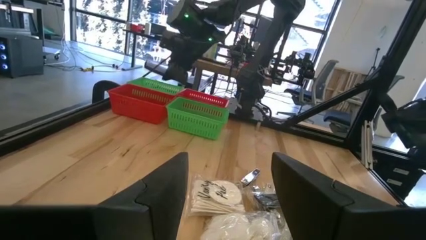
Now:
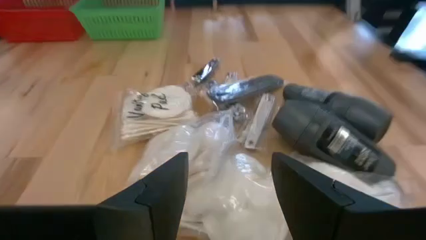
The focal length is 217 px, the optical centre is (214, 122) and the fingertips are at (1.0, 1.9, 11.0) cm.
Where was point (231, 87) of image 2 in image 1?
[270, 196]
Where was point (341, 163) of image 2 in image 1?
out of view
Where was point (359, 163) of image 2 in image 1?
out of view
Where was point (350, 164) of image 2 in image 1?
out of view
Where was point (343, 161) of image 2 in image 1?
out of view
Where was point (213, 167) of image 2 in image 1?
out of view
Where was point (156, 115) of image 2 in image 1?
[218, 200]
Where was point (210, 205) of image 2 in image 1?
out of view
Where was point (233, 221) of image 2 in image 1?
out of view
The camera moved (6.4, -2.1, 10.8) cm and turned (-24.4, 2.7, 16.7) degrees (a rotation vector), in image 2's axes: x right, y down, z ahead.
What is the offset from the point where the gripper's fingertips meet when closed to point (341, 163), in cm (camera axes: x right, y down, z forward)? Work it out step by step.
In image 1: out of view, so can't triangulate
Estimated depth: about 18.4 cm
Right of the camera = (x - centre x) * depth / focal length = (341 - 214) * 18.4 / 217 = 10.8 cm
Down from the camera = (y - centre y) * depth / focal length = (163 - 122) * 18.4 / 217 = 3.5 cm
Offset = (right, down, depth) - fingertips = (10.8, 3.5, 18.4) - (1.0, 1.9, 11.0) = (9.8, 1.6, 7.4) cm
Between the fingers? no
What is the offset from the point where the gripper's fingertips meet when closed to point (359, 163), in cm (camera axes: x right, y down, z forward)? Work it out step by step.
In image 1: out of view, so can't triangulate
Estimated depth: about 18.2 cm
Right of the camera: about 12.4 cm
Down from the camera: about 3.5 cm
Offset = (right, down, depth) - fingertips = (12.4, 3.5, 18.2) - (1.0, 1.9, 11.0) = (11.4, 1.6, 7.2) cm
Between the fingers? no
